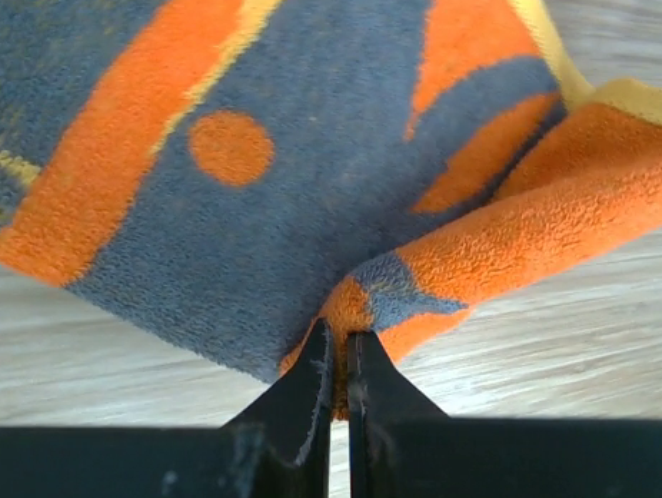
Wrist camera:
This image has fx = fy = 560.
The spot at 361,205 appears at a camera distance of 15.6 centimeters.
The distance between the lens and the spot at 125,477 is 3.2 centimeters.
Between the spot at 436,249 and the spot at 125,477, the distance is 11.7 centimeters.
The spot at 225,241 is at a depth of 14.5 centimeters.
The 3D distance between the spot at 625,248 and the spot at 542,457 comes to 22.3 centimeters.
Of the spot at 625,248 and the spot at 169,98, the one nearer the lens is the spot at 169,98.
